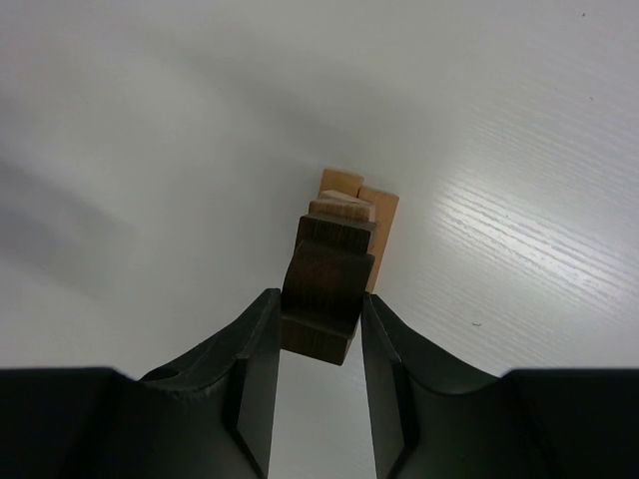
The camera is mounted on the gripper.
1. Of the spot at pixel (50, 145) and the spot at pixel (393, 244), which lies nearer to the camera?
The spot at pixel (393, 244).
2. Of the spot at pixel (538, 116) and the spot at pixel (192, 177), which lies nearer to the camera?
The spot at pixel (538, 116).
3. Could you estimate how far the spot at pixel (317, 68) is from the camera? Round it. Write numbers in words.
Ten inches.
